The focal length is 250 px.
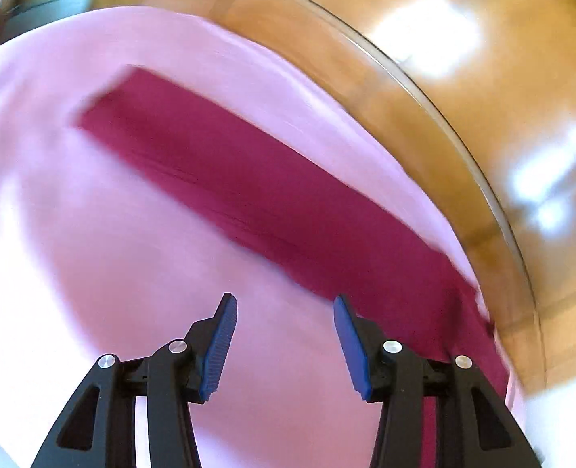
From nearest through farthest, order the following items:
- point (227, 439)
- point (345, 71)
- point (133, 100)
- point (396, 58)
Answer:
point (227, 439), point (133, 100), point (396, 58), point (345, 71)

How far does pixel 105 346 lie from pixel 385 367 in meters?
0.13

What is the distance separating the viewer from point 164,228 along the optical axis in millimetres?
146

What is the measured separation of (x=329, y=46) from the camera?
36.2cm

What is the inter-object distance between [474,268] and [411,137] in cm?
34.1

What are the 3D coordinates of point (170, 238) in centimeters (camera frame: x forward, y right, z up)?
(14.5, -7.5, -0.3)

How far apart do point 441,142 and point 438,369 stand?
44.9cm

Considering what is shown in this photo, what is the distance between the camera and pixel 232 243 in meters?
0.17

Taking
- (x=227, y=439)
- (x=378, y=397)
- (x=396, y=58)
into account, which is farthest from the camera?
(x=396, y=58)

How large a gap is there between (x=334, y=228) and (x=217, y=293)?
0.418 feet

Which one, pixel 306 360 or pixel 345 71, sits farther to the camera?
pixel 345 71

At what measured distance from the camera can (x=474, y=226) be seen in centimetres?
41.9

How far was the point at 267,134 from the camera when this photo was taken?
24.2 cm

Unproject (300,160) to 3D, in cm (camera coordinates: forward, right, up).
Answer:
(25.1, 1.4, 7.7)

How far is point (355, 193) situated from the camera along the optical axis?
0.918 feet

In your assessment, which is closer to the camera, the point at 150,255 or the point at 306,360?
the point at 150,255

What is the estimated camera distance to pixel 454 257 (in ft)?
1.35

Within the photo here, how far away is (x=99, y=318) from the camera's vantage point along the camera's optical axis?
9.8 cm

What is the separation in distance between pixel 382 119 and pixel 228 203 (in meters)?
0.38

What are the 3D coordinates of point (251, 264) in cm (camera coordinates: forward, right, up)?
(17.3, -2.6, -2.2)

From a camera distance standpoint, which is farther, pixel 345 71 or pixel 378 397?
pixel 345 71

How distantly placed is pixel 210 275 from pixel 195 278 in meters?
0.01

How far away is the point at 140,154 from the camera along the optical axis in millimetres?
154
